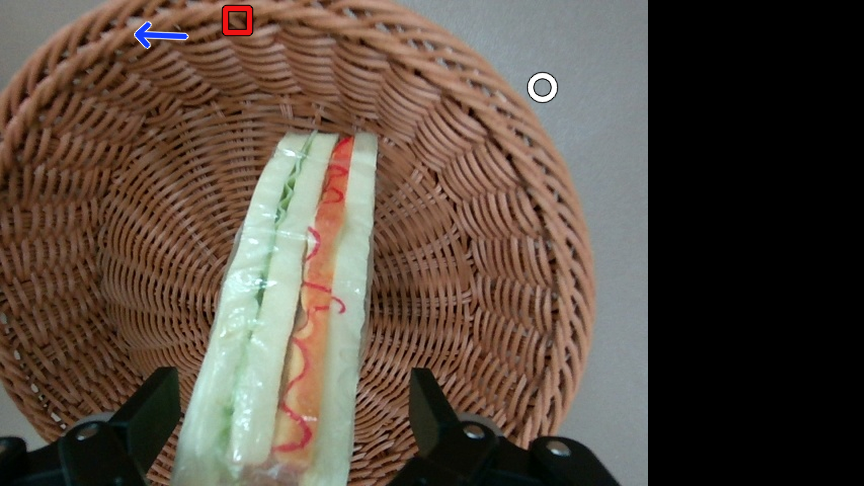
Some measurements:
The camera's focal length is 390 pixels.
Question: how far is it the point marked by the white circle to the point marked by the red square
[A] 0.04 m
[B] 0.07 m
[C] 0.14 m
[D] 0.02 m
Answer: C

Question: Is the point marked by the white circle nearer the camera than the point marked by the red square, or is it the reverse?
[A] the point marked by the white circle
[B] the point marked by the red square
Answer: B

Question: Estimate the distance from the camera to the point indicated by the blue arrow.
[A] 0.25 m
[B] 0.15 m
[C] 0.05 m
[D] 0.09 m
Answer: B

